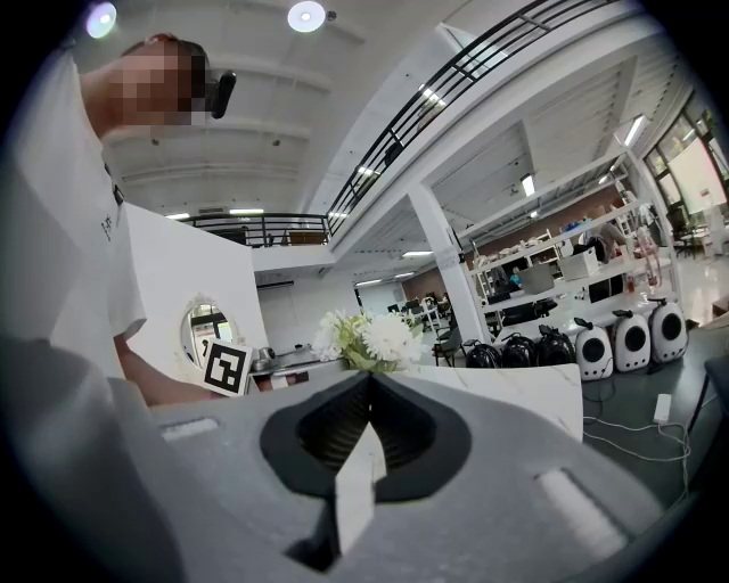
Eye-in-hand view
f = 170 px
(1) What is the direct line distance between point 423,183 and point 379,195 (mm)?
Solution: Roughly 698 millimeters
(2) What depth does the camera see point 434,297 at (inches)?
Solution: Roughly 238.8 inches
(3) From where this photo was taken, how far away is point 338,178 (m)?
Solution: Roughly 5.778 meters
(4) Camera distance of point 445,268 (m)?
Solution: Roughly 1.805 meters
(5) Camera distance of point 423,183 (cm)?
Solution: Roughly 189.9 centimeters
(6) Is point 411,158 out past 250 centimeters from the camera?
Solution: No
